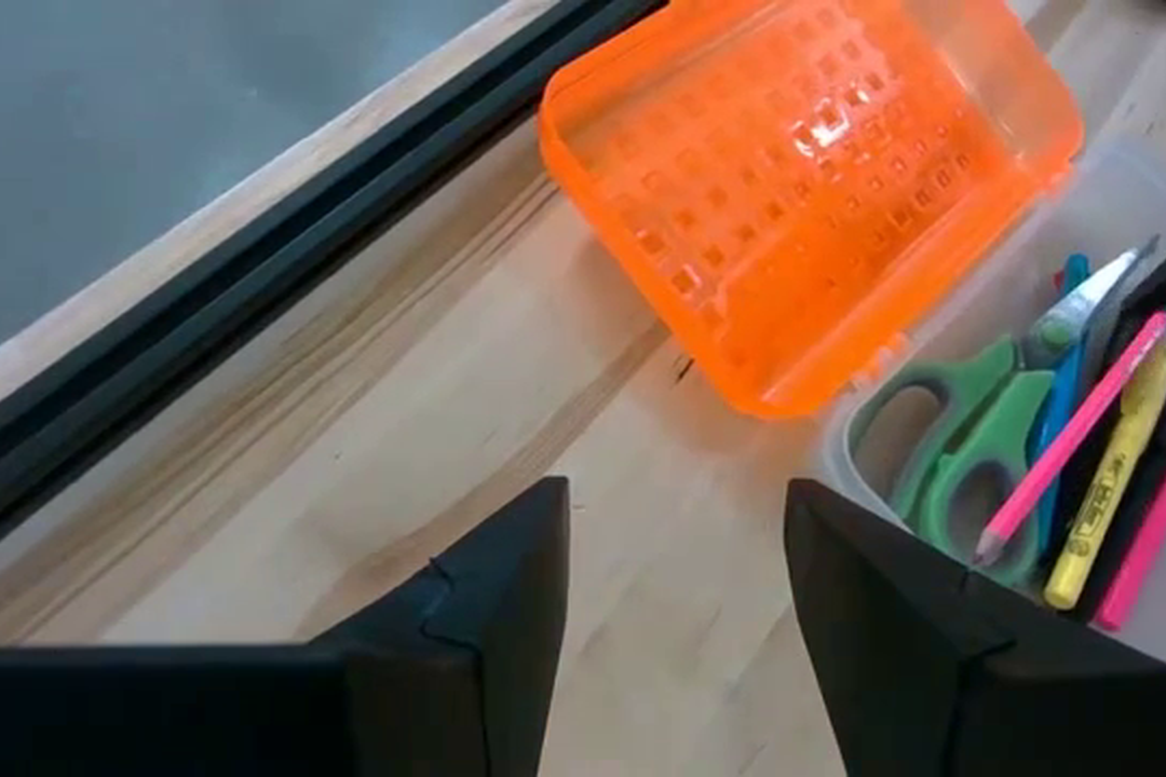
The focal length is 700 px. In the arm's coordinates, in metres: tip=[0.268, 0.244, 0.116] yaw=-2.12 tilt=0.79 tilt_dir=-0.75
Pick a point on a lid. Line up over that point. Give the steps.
Lid: at (793, 175)
Where the gripper would land: (587, 608)
Error right in the picture ≈ 0.076 m
Error up in the picture ≈ 0.161 m
Picture right, in the arm's axes = (cos(yaw), sin(yaw)) = (cos(-2.12), sin(-2.12)) = (-0.522, -0.853)
Picture up, in the arm's axes = (-sin(yaw), cos(yaw)) = (0.853, -0.522)
Move = error right × picture right + error up × picture up = 0.076 × (-0.522, -0.853) + 0.161 × (0.853, -0.522) = (0.098, -0.149) m
New position = tip + move = (0.268, 0.244) + (0.098, -0.149) = (0.366, 0.095) m
Distance to move = √(0.098² + (-0.149)²) = 0.178 m
Lined up already (within 0.02 m)? 0.178 ≥ 0.02, so no
